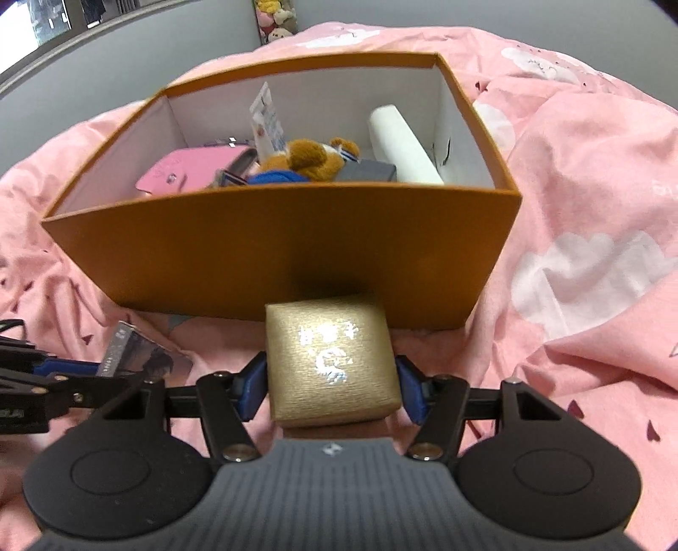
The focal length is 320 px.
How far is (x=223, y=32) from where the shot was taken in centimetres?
142.7

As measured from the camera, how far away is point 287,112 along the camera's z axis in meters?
0.294

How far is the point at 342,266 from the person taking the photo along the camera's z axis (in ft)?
0.517

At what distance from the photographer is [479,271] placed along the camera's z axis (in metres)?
0.148

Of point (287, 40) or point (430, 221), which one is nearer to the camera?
point (430, 221)

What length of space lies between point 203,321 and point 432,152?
272 mm

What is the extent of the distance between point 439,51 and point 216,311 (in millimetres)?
665

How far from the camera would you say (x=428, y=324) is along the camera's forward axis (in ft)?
0.646

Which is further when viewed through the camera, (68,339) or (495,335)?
(68,339)

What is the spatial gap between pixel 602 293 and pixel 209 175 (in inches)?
12.44

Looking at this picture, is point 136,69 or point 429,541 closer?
point 429,541

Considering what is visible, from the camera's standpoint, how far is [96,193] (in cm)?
20.9

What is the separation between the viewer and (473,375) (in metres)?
0.167

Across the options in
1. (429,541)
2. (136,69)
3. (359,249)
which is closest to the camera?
(429,541)

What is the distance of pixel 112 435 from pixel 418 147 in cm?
24.6

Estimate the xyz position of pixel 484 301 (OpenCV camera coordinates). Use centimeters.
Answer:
(9.2, 1.0, 18.0)

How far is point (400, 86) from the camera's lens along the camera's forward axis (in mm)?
257

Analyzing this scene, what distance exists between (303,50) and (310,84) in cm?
52.2

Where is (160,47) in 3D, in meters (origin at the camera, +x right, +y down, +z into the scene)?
(-0.915, -1.245, 1.121)

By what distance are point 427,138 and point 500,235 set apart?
0.222 meters

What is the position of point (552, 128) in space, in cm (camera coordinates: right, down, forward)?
(20.6, -14.8, 22.0)

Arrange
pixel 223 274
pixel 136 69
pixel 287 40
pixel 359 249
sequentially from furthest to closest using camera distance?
pixel 136 69 → pixel 287 40 → pixel 223 274 → pixel 359 249

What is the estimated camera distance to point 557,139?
0.699ft
